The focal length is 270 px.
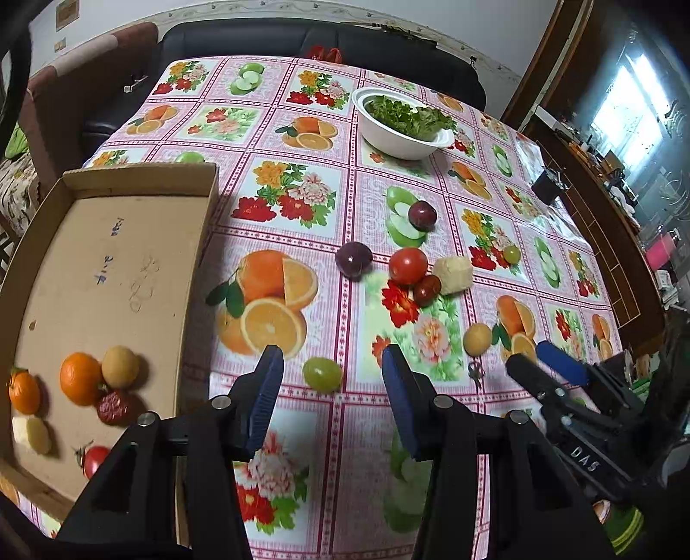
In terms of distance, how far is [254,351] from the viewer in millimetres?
170

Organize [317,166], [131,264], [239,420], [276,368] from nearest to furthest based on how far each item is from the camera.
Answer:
1. [239,420]
2. [276,368]
3. [131,264]
4. [317,166]

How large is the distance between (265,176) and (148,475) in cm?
26.6

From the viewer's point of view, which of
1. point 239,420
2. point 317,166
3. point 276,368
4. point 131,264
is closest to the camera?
point 239,420

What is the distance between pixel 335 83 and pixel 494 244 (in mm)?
350

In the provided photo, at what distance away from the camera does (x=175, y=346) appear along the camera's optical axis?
0.154m

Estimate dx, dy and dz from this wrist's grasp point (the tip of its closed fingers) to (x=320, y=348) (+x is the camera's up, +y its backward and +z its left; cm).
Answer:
(-1.1, -5.0, 0.7)

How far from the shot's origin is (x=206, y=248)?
0.659ft

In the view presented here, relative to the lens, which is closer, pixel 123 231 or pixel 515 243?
pixel 123 231

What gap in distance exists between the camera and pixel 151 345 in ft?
0.486

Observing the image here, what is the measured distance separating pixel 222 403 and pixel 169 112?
424mm

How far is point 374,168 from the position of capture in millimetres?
295

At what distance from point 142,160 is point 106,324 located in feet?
0.682

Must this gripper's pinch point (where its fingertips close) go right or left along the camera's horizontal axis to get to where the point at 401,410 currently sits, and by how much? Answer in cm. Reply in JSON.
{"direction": "right", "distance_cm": 2.5}

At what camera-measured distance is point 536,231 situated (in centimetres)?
32.1

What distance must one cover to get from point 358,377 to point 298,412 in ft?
0.157

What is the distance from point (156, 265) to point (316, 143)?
23.3 centimetres

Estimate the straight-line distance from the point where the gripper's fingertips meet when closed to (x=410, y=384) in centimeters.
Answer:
5.1

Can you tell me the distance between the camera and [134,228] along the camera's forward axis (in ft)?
0.616

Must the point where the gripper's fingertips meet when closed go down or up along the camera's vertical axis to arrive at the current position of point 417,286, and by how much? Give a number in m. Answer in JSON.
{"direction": "up", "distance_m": 0.031}

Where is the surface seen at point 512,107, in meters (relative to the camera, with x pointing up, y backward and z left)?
(1.043, -1.043, -1.076)

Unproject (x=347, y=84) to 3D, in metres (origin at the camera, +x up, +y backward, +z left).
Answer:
(0.332, -0.355, -0.027)

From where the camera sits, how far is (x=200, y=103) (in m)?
0.303

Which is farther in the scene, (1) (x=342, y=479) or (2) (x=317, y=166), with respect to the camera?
(2) (x=317, y=166)

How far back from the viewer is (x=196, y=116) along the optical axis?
0.956 feet

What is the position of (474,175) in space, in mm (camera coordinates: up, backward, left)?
(172, -358, -229)
